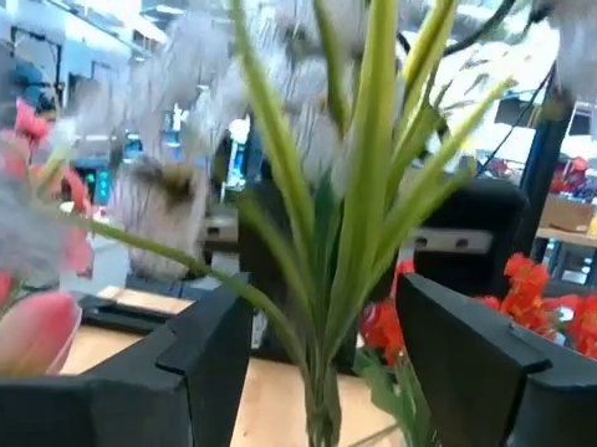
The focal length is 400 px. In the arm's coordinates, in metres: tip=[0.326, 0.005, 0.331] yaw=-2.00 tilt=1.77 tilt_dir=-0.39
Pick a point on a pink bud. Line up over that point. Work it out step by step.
Pink bud: pixel (34, 330)
Where the gripper would land: below the image
Gap right in the image ≈ -0.109 m
Gap up in the image ≈ 0.050 m
Image right, in the arm's axes = (cos(yaw), sin(yaw)) = (cos(-2.00), sin(-2.00)) = (-0.416, -0.909)
Image up, in the arm's axes = (-sin(yaw), cos(yaw)) = (0.909, -0.416)
Move = gap right * image right + gap up * image up = -0.109 * (-0.416, -0.909) + 0.050 * (0.909, -0.416) = (0.091, 0.078) m
Goal = tip + move = (0.326, 0.005) + (0.091, 0.078) = (0.417, 0.083) m
Length of the move = sqrt(0.091^2 + 0.078^2) = 0.120 m
Lined up already (within 0.02 m)? 0.120 >= 0.02, so no
